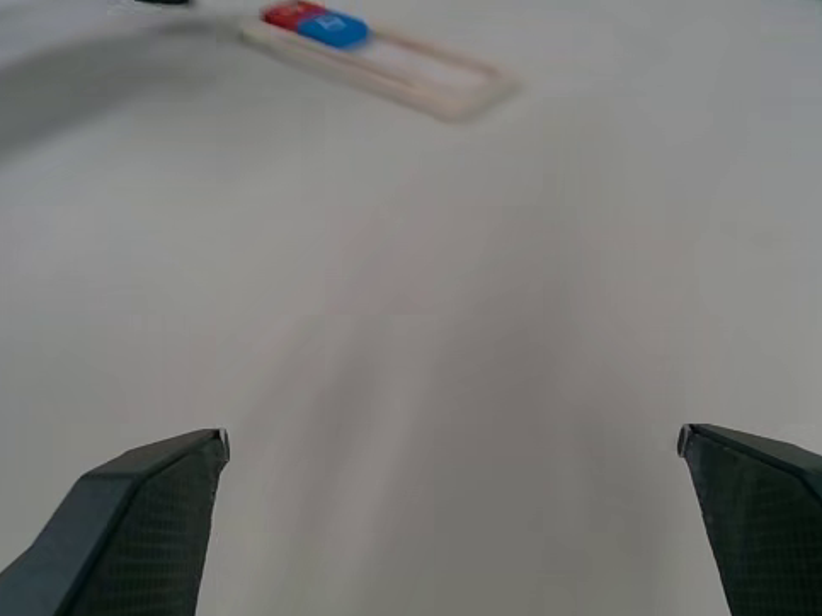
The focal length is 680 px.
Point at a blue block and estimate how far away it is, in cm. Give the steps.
Position in the image: (334, 29)
Edge pixels: (304, 21), (366, 38)
Apparent size = √((366 - 304)² + (38 - 21)²) = 64 px
True size ≈ 4.1 cm
Distance = focal length × true size / apparent size = 680 × 4.1 / 64 = 43.6 cm
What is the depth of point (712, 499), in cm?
9.5
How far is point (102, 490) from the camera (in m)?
0.071
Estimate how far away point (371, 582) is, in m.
0.171
